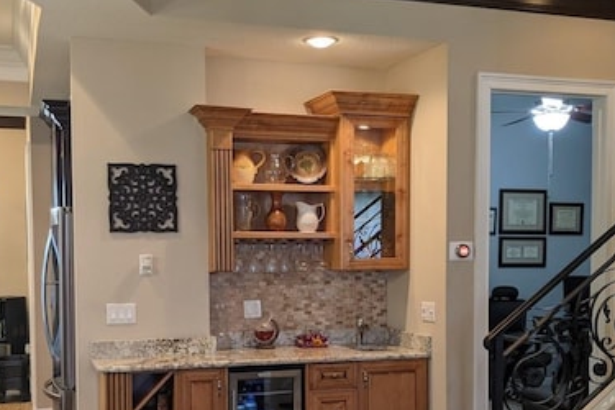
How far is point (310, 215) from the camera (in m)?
5.06
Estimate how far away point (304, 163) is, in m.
5.11
